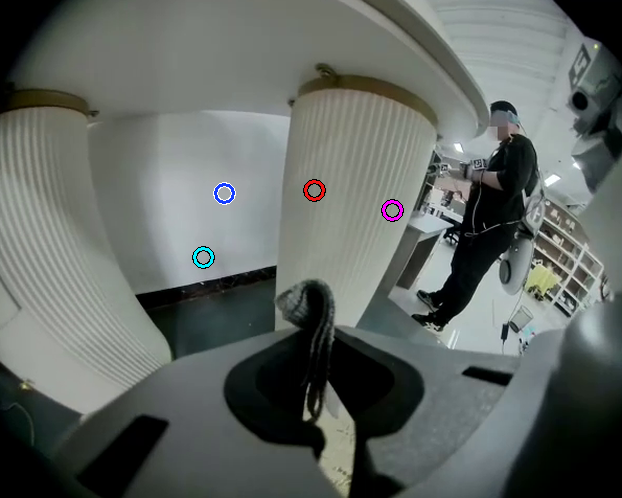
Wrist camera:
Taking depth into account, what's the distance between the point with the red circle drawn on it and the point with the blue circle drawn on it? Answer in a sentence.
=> I'd say 43.4 cm.
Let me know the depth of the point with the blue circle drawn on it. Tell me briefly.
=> 51.0 cm.
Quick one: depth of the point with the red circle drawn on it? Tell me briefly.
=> Maybe 23.0 cm.
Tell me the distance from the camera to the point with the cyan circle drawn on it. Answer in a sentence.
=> The camera is 56.9 cm from the point with the cyan circle drawn on it.
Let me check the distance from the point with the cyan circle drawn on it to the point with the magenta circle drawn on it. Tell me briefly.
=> roughly 66.2 cm
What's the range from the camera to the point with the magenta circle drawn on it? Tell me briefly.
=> Looks like 23.8 cm.
